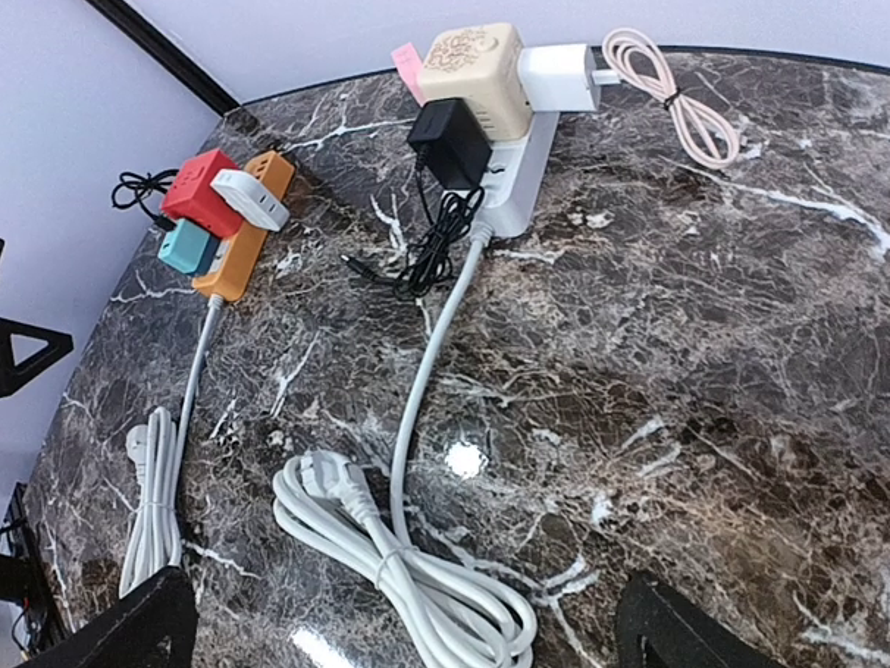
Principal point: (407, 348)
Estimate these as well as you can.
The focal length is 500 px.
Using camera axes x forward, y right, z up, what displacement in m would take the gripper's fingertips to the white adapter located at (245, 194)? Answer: (0.281, -0.128, 0.175)
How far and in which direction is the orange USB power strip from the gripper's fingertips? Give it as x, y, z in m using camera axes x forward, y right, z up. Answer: (0.334, -0.162, 0.113)
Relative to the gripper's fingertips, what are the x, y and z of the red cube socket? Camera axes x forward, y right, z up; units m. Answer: (0.301, -0.184, 0.180)
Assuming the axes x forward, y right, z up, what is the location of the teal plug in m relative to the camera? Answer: (0.417, -0.197, 0.093)
